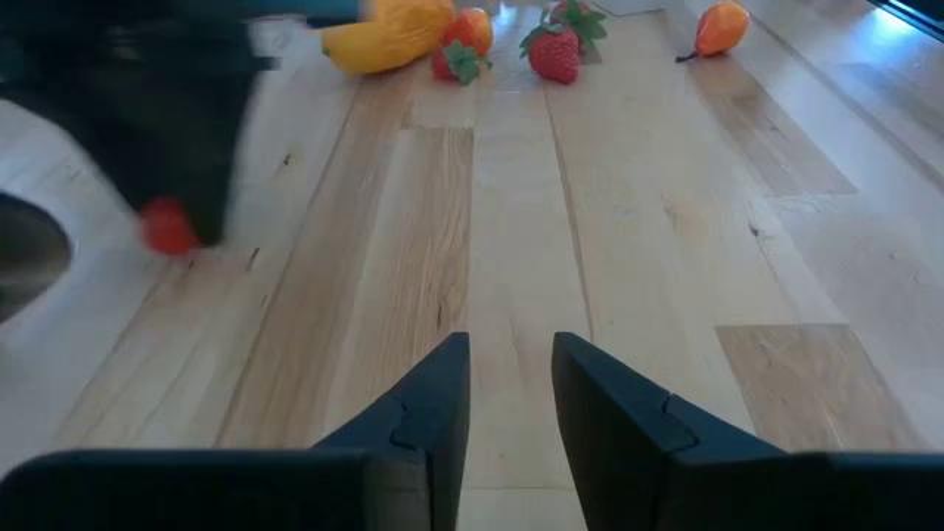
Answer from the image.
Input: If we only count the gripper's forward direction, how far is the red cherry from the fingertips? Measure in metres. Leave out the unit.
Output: 0.088
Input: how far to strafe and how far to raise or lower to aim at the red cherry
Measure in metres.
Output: left 0.134 / up 0.003
